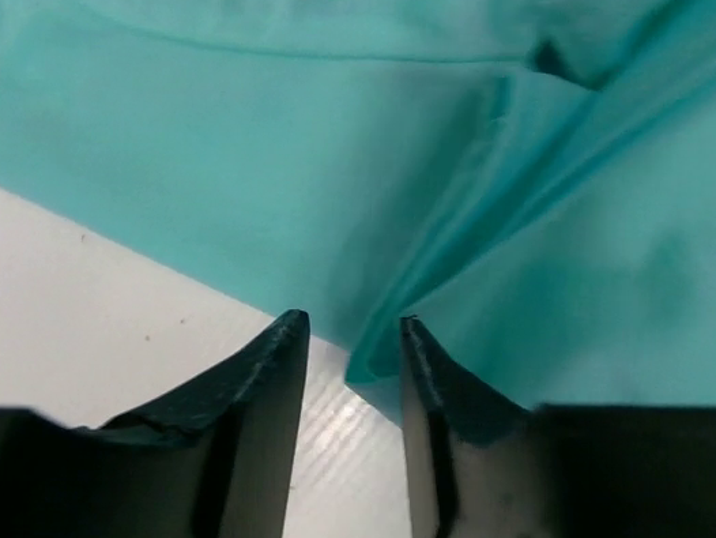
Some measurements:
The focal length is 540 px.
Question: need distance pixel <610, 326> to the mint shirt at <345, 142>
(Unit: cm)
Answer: roughly 10.1 centimetres

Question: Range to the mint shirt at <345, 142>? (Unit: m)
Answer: roughly 0.178 metres

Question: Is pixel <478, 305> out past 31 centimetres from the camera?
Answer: no

